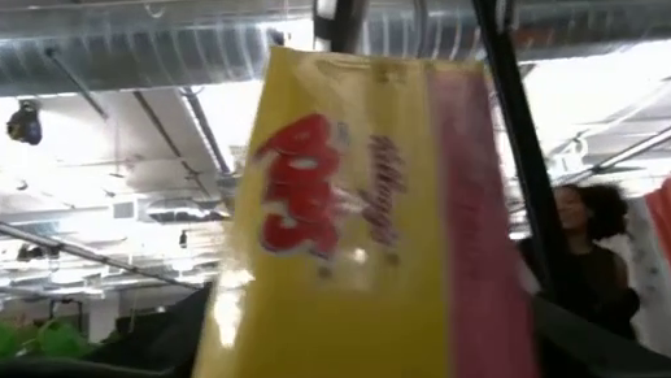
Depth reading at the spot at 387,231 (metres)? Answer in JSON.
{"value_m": 0.07}
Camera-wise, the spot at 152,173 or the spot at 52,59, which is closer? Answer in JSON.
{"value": "spot at 52,59"}
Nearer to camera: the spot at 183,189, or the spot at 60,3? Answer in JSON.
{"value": "spot at 60,3"}
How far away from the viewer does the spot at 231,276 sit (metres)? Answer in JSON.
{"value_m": 0.06}
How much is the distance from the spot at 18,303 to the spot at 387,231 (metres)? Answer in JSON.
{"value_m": 5.20}
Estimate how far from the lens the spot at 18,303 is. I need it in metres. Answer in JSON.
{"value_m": 4.02}
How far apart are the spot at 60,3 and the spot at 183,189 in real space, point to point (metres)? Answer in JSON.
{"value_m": 2.35}
